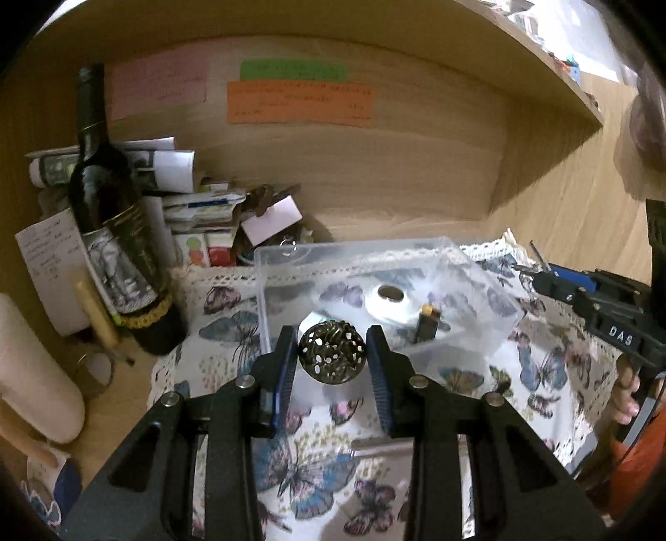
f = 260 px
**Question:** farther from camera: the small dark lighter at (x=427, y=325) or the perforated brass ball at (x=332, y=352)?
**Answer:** The small dark lighter.

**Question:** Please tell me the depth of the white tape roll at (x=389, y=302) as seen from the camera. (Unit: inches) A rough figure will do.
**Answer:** 11 in.

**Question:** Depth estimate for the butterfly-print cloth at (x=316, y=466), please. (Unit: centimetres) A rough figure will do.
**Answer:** 16 cm.

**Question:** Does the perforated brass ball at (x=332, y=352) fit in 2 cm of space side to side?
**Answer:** No.

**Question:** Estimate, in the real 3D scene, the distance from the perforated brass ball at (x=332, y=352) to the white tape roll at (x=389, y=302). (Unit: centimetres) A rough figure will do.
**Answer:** 17 cm.

